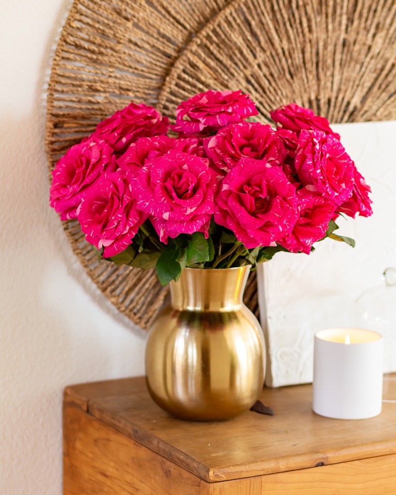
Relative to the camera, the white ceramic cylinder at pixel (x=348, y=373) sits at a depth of 1.3 m.
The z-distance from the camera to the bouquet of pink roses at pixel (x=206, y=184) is 1.1 m.
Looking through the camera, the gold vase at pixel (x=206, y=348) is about 1.2 m away.
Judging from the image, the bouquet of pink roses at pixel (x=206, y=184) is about 0.4 m long.
